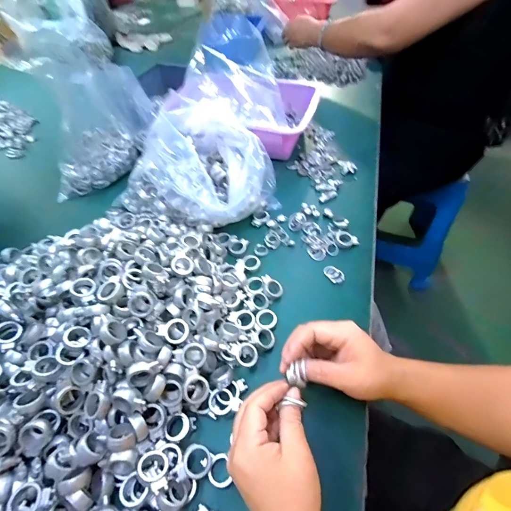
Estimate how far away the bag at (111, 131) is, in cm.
56.9
